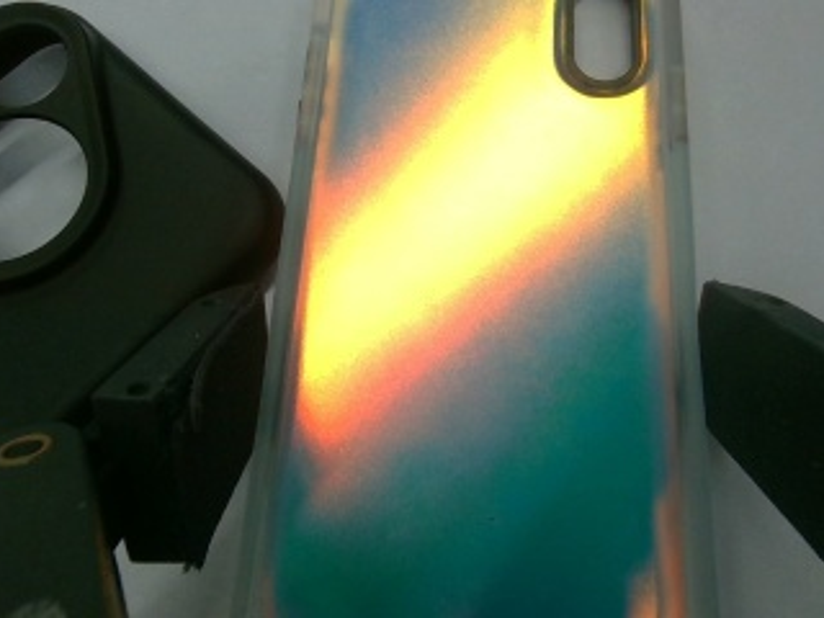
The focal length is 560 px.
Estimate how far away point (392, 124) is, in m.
0.100
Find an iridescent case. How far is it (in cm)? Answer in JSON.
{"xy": [480, 439], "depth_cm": 8.7}
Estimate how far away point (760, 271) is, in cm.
10.9
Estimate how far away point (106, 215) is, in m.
0.098
